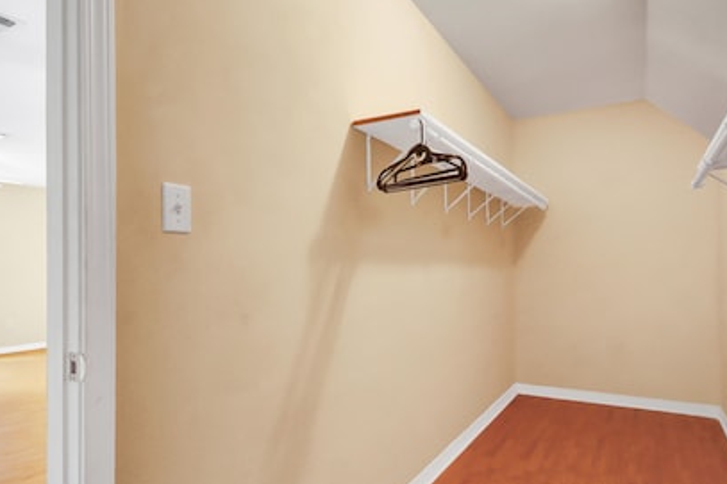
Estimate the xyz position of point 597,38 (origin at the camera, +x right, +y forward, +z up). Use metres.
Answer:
(1.43, 2.70, 1.23)

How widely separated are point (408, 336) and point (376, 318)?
339mm

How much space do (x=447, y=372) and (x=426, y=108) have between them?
5.04 ft

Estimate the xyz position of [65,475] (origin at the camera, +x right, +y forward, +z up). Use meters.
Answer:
(-0.60, 1.01, -0.48)

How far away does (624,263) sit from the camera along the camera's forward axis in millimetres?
3643

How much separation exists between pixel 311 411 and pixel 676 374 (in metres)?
3.21

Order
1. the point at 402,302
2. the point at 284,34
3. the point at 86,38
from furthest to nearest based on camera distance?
the point at 402,302, the point at 284,34, the point at 86,38

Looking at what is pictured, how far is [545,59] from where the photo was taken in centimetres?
300

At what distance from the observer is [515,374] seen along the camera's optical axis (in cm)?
404

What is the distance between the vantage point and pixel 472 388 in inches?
122

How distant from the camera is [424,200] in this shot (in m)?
2.45

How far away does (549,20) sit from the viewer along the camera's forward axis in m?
2.54

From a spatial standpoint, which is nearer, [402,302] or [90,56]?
[90,56]

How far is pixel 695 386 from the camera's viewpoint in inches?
132

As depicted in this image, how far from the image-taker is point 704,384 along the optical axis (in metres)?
3.33

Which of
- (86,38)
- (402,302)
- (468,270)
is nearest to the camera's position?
(86,38)

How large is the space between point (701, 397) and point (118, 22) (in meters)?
4.22

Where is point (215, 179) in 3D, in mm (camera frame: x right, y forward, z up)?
(-396, 1319, 170)

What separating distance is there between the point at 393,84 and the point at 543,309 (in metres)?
2.62

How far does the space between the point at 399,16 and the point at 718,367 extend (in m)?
3.40

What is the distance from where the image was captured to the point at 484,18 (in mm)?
2556

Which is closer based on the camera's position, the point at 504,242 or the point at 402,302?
the point at 402,302
